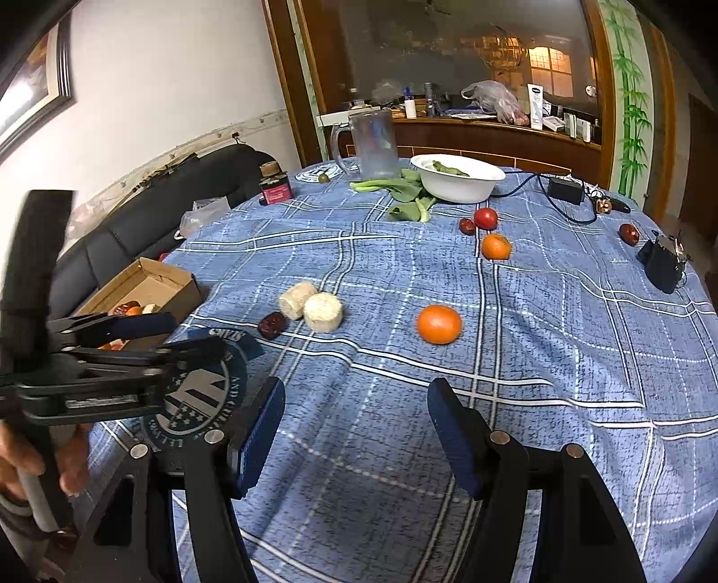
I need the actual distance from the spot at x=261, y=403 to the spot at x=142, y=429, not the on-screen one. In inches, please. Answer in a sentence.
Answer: The real-world distance between the spot at x=261, y=403 and the spot at x=142, y=429 is approximately 7.7 in.
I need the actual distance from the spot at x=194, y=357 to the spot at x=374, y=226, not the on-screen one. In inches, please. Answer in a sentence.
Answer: The real-world distance between the spot at x=194, y=357 and the spot at x=374, y=226 is approximately 10.4 in.
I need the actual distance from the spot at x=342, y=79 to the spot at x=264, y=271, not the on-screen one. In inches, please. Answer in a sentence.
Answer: The real-world distance between the spot at x=342, y=79 and the spot at x=264, y=271 is approximately 52.4 in.
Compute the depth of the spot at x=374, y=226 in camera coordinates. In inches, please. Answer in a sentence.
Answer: Measured from the camera, the spot at x=374, y=226 is 13.1 in away.
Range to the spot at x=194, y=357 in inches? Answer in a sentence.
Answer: The distance from the camera to the spot at x=194, y=357 is 5.4 in.
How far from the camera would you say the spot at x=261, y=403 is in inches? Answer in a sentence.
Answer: By my estimate, the spot at x=261, y=403 is 3.6 in from the camera.
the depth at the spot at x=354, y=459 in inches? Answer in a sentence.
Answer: By my estimate, the spot at x=354, y=459 is 5.9 in from the camera.
